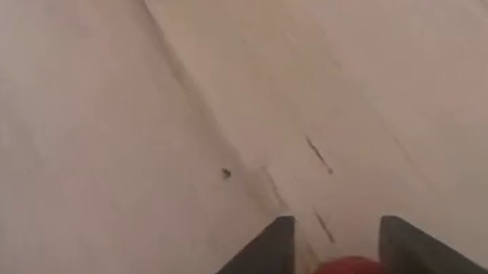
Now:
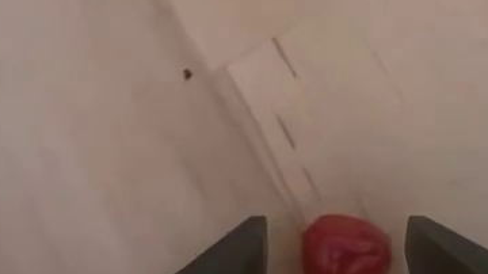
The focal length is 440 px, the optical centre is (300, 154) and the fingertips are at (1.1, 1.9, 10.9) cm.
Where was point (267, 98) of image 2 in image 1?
[303, 192]
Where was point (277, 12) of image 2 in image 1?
[310, 114]
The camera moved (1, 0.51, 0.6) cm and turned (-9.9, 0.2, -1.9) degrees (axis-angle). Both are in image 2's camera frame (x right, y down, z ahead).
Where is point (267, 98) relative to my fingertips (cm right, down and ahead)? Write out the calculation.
In image 1: (303, 192)
Lens distortion: small
Without the rotation = (303, 192) rotated by (9.9, -0.2, 1.9) degrees = (301, 116)
Disparity in x = 301 - 267 = 34 px
Pixels from centre = 301 - 300 = 1 px
Depth = (focal length * move right - pixels from centre * move ahead) / disparity = (440 * 1 - 1 * 0.6) / 34 = (440 - 0.6) / 34 = 439.4 / 34 = 12.9 cm
Right of the camera = (x - centre x) * depth / focal length = (267 - 300) * 12.9 / 440 = -1.0 cm
Down from the camera = (y - centre y) * depth / focal length = (98 - 154) * 12.9 / 440 = -1.6 cm
Offset = (right, down, depth) - fingertips = (-1.0, -1.6, 12.9) - (1.1, 1.9, 10.9) = (-2.1, -3.5, 2.0) cm
Between the fingers? no
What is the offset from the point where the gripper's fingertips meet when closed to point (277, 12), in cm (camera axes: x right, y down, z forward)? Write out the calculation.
In image 1: (310, 114)
Lens distortion: small
Without the rotation = (310, 114) rotated by (9.9, -0.2, 1.9) degrees = (311, 36)
Disparity in x = 311 - 277 = 34 px
Pixels from centre = 311 - 300 = 11 px
Depth = (focal length * move right - pixels from centre * move ahead) / disparity = (440 * 1 - 11 * 0.6) / 34 = (440 - 6.6) / 34 = 433.4 / 34 = 12.7 cm
Right of the camera = (x - centre x) * depth / focal length = (277 - 300) * 12.7 / 440 = -0.7 cm
Down from the camera = (y - centre y) * depth / focal length = (12 - 154) * 12.7 / 440 = -4.1 cm
Offset = (right, down, depth) - fingertips = (-0.7, -4.1, 12.7) - (1.1, 1.9, 10.9) = (-1.8, -6.0, 1.8) cm
Between the fingers? no
